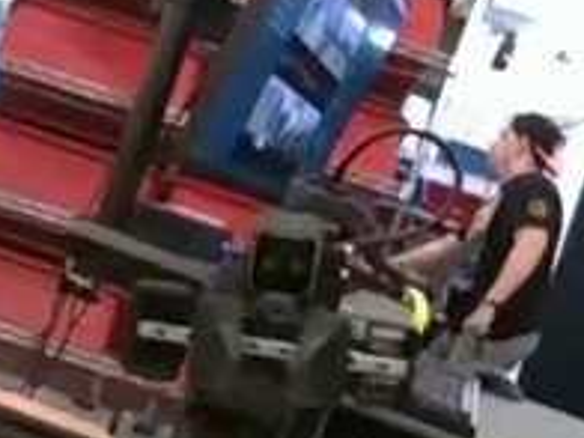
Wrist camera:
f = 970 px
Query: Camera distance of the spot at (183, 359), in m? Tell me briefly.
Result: In this image, the depth of the spot at (183, 359) is roughly 0.644 metres.
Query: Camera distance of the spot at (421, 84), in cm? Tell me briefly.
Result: From the viewpoint of this photo, the spot at (421, 84) is 284.2 centimetres away.
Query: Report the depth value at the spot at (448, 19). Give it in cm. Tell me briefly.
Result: The spot at (448, 19) is at a depth of 283.5 centimetres.
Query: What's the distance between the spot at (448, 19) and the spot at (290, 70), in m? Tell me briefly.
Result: Straight-line distance, the spot at (448, 19) to the spot at (290, 70): 1.450 metres.
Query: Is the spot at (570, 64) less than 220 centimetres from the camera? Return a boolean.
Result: false
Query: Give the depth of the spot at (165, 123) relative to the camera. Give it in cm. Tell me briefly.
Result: The distance between the lens and the spot at (165, 123) is 141.6 centimetres.
